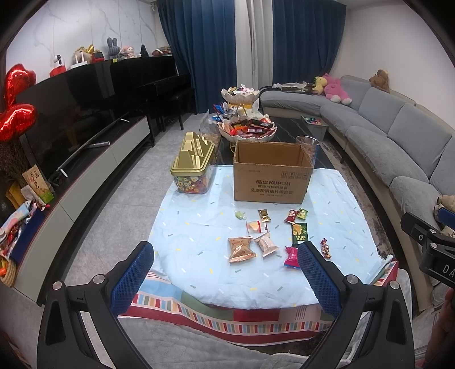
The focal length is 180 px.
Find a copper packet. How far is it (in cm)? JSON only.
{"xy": [240, 250], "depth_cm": 40.9}
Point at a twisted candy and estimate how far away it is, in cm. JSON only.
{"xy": [326, 248], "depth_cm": 40.2}
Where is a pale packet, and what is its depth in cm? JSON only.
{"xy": [266, 244], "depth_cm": 42.5}
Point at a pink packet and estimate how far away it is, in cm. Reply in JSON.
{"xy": [291, 257], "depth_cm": 38.2}
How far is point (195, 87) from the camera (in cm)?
241.1
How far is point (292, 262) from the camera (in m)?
0.38
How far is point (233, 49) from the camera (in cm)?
195.8
